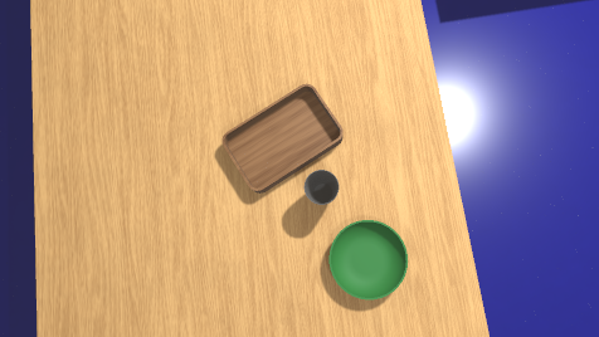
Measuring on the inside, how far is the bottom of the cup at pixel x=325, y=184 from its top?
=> 7.4 centimeters
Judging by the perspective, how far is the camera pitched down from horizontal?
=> 78 degrees
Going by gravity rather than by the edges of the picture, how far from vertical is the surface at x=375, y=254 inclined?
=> 90 degrees
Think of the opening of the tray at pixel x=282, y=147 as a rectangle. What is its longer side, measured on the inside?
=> 18.0 centimeters
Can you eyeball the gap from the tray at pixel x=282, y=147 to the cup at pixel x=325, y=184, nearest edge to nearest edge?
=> 3.4 centimeters
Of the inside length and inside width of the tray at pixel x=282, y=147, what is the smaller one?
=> 11.1 centimeters
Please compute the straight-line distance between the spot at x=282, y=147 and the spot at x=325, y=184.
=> 10.0 centimeters
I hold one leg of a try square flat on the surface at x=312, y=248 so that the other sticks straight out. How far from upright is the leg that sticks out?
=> 0 degrees
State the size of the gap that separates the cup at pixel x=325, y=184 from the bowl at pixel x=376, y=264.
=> 4.8 centimeters
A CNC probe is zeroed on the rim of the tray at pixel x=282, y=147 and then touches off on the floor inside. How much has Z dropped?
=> 2.7 centimeters
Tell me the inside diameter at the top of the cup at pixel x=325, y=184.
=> 5.3 centimeters
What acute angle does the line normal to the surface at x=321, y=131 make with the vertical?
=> 0 degrees
